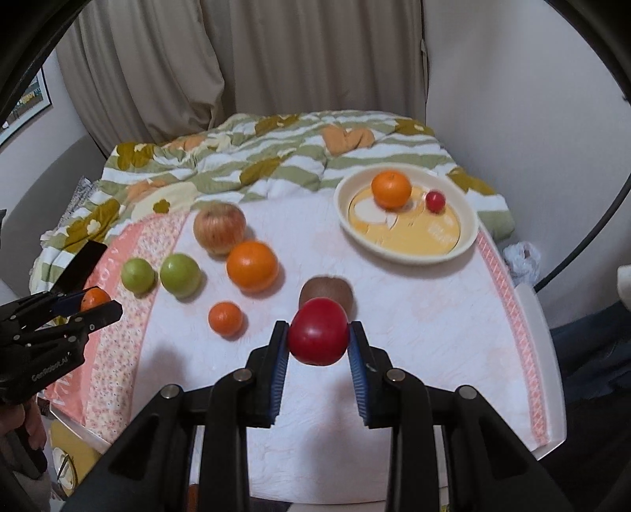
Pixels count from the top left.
Would you mind estimating how wide the red cherry tomato near (318, 329) is? (in centimetres) Roughly 2.8 cm
From the camera's point of view, which is nearer: the kiwi or the red cherry tomato near (318, 329)? The red cherry tomato
Not the pixel distance, the real one: how far is the red cherry tomato near (318, 329) from the kiwi near (336, 288)? (in centimetres) Roughly 11.9 cm
